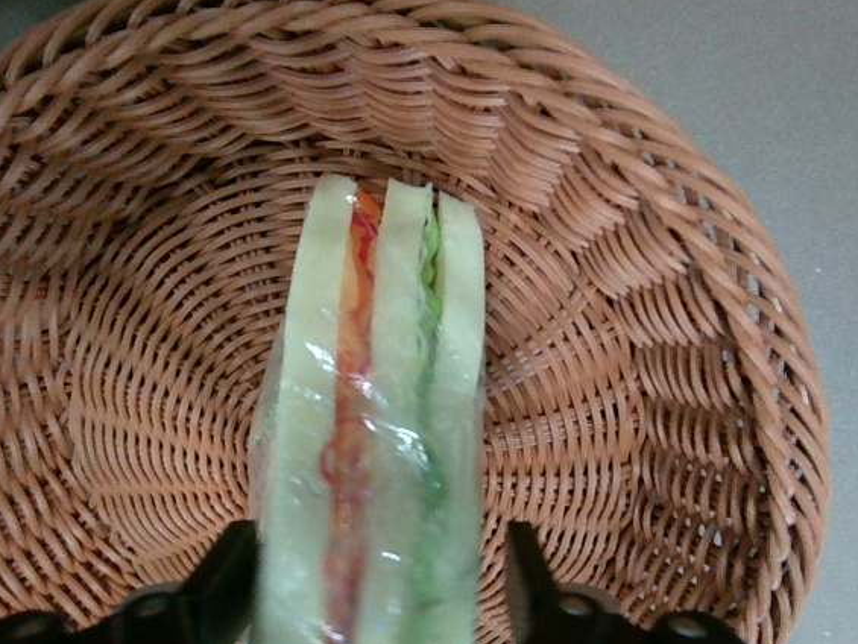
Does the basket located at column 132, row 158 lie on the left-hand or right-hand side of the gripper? left
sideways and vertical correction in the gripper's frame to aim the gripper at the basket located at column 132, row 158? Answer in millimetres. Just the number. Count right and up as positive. [-78, 108]
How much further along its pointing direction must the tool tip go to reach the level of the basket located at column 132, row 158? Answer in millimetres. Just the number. 34
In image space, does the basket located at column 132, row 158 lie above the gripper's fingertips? yes
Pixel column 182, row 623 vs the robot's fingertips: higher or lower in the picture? lower
